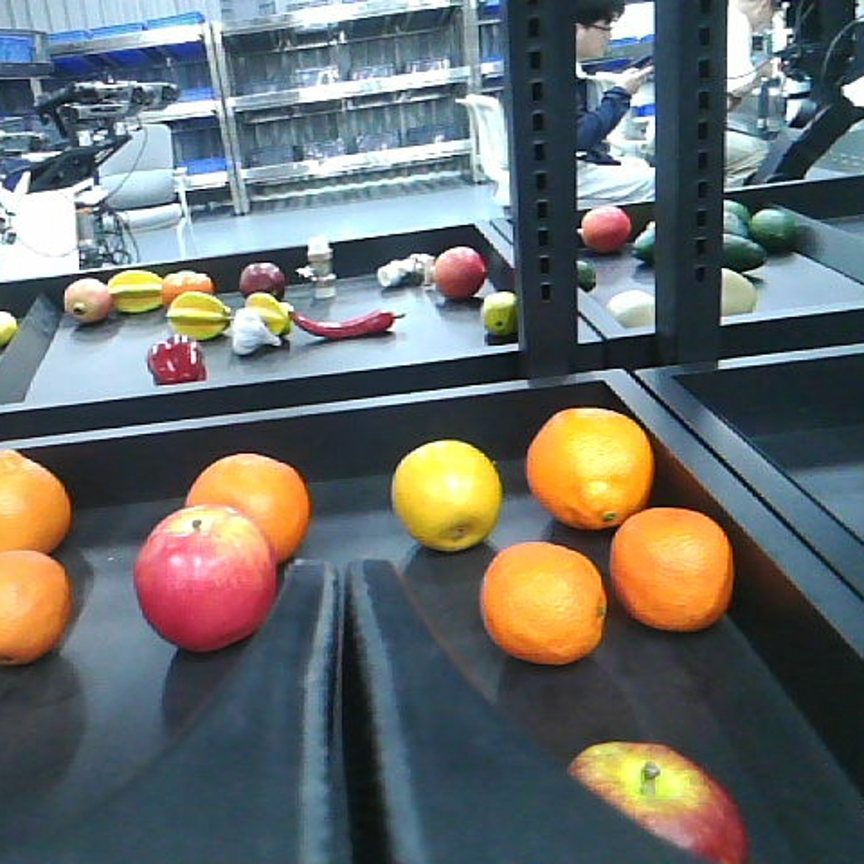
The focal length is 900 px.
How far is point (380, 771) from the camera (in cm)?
7.5
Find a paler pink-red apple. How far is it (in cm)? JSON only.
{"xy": [204, 567], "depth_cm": 58.8}
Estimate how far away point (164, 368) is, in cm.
109.7
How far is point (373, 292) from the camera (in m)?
1.499
